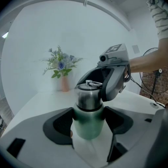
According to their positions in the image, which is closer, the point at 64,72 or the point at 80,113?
the point at 80,113

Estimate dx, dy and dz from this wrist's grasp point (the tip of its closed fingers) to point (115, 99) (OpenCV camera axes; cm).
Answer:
(19.2, 5.1, 17.7)

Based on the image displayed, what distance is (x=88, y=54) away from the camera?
439mm

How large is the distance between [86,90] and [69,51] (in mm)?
436

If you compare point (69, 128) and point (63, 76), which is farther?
point (63, 76)

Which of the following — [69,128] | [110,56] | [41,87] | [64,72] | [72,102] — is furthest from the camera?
[41,87]

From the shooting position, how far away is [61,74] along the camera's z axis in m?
0.337

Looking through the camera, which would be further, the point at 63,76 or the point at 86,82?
the point at 63,76

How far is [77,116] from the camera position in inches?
3.60

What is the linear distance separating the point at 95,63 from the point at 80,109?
0.494 meters

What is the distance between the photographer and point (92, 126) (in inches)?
3.36

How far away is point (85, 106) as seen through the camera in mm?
85

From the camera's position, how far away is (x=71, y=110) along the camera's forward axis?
0.098 metres

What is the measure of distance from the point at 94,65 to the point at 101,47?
0.778 ft

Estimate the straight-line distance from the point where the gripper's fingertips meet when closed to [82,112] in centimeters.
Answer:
3.1

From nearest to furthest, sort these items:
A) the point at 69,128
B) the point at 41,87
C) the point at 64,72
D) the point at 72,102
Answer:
the point at 69,128
the point at 72,102
the point at 64,72
the point at 41,87

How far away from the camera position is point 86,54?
0.433 metres

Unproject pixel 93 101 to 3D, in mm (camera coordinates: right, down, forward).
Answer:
(17, 31, 83)

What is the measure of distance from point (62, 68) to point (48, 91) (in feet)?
0.977

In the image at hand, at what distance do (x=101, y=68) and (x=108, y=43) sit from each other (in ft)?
2.111

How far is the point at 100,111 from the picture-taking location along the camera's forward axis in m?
0.089

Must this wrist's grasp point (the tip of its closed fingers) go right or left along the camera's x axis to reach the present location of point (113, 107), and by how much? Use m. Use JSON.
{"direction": "right", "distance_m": 0.045}

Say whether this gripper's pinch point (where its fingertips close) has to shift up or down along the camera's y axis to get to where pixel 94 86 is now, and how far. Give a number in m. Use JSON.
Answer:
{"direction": "up", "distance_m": 0.049}

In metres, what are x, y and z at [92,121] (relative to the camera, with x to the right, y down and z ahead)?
(0.016, 0.076, 0.084)

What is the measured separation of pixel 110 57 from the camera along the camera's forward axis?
0.120 meters

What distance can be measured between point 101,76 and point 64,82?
1.046 feet

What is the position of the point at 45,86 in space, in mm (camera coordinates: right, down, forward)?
(-333, 21, 374)
